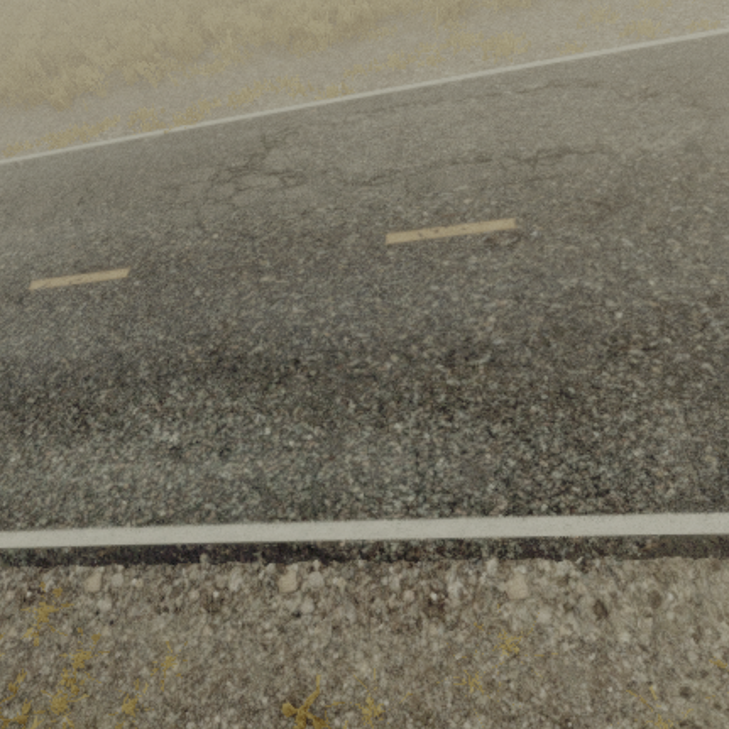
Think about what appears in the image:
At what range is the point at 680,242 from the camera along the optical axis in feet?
19.2

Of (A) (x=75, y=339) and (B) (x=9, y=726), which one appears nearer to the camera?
(B) (x=9, y=726)

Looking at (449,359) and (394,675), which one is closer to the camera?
(394,675)

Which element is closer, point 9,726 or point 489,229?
point 9,726

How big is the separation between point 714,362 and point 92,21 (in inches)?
577

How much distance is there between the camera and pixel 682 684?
144 inches

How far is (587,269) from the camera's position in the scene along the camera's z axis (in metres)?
5.87

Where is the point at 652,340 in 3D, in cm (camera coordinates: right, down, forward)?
(272, -19, 521)

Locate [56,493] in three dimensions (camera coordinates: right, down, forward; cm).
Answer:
(-323, 137, 553)

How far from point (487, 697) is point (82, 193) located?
9.06 meters

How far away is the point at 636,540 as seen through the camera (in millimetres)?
4223

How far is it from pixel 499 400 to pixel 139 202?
6.30m

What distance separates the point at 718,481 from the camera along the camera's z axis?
4.34 meters

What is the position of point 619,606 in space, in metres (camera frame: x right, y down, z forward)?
(1.99, 1.90, 4.04)

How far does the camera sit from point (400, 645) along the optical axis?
4.18 m

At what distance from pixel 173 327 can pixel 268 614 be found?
3.64m

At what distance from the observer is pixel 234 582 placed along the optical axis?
473 cm

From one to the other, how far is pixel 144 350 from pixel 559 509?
4.88m

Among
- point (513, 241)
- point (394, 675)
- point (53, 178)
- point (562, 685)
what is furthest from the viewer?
point (53, 178)

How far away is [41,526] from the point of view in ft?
17.5

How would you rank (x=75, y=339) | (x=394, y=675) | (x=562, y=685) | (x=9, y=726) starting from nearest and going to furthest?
(x=562, y=685)
(x=394, y=675)
(x=9, y=726)
(x=75, y=339)

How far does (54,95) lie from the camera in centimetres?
1130

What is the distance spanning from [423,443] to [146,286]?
171 inches
